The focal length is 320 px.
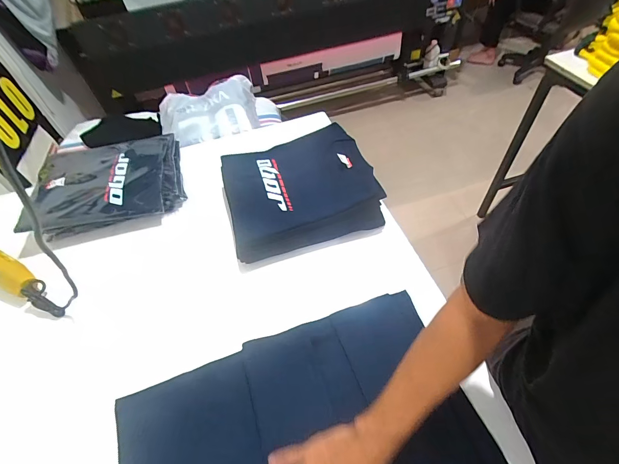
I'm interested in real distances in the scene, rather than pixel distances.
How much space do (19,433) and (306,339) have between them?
53.8 cm

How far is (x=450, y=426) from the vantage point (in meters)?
0.475

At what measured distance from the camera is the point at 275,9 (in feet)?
5.791

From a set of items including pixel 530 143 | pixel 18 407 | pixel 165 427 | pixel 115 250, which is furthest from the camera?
pixel 530 143

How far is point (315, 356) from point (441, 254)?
50.70 inches

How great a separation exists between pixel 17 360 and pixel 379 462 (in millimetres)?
714

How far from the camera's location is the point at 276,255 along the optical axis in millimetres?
711

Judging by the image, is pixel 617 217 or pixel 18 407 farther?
pixel 18 407

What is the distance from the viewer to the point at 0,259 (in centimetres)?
69.7

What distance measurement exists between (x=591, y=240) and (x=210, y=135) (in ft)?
3.178

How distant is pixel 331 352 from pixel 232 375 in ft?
0.592

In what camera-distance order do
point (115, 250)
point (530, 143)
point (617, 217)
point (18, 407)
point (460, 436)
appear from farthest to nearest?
point (530, 143) > point (115, 250) > point (18, 407) > point (460, 436) > point (617, 217)

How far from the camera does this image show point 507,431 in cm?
48.0

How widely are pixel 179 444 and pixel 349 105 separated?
238.1cm

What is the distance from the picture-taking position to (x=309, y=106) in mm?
2346

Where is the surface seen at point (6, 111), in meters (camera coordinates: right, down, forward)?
(-1.489, -0.592, 1.576)

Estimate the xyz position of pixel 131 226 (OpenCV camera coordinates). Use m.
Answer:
(-0.454, -0.015, 0.814)

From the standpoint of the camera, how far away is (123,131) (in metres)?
1.205

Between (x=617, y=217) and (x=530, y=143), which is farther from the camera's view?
(x=530, y=143)

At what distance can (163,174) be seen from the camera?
84.1cm

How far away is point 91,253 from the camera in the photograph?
736 millimetres

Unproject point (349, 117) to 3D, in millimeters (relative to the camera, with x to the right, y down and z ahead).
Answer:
(305, -879, 2467)

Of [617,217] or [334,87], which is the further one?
[334,87]
